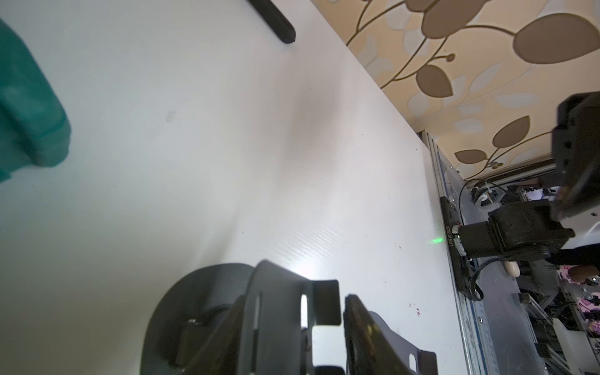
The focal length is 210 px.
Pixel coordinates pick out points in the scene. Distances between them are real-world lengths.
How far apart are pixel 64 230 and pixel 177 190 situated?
0.054 metres

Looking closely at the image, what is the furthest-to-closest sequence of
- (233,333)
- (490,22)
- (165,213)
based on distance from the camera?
(490,22)
(165,213)
(233,333)

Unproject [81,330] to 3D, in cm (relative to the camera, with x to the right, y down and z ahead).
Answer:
(-10.1, 6.2, 9.7)

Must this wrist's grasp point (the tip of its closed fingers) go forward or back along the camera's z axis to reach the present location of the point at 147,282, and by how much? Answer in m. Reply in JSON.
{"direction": "forward", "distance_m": 0.022}

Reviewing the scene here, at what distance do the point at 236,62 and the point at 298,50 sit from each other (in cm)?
12.4

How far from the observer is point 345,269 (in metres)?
0.218

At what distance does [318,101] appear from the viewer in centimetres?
29.1

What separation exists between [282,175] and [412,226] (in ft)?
0.869

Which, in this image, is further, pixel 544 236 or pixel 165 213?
pixel 544 236

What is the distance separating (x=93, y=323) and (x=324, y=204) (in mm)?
186

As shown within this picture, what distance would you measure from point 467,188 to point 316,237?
0.756 m

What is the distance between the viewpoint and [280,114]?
0.232 meters

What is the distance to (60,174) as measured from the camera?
0.356 ft

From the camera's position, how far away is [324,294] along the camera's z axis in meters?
0.114

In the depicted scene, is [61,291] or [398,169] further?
[398,169]

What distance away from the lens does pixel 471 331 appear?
1.183 ft

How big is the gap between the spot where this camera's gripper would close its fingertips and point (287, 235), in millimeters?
92

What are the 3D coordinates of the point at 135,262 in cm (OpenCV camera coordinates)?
(-9.1, 3.9, 11.7)

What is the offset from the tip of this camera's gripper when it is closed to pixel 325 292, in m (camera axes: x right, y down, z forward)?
(0.014, 0.003, 0.020)

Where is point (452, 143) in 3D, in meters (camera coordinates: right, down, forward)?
(0.468, -0.124, 0.640)

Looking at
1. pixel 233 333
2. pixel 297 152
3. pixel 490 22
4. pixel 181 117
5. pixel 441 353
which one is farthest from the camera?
pixel 490 22

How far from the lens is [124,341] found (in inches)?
4.12

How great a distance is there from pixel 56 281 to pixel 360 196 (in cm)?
26.8

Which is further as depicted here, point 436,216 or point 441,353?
point 436,216

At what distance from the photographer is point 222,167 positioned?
16.8cm

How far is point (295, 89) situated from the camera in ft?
0.868

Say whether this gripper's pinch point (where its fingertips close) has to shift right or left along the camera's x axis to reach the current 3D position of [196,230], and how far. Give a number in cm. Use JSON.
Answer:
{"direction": "left", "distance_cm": 7.0}
